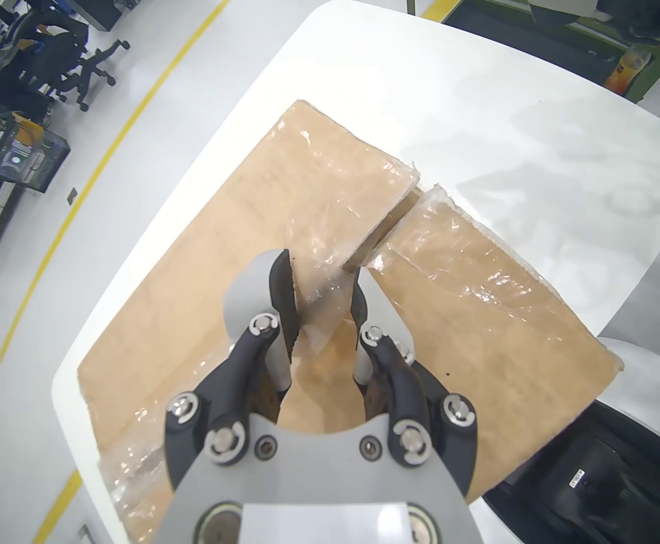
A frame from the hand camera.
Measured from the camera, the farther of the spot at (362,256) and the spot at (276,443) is the spot at (362,256).
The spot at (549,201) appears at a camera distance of 25.4 centimetres.
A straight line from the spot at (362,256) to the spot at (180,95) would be 200.9 centimetres long.
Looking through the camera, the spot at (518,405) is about 10.6 centimetres away.
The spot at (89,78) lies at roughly 182.8 centimetres from the camera.
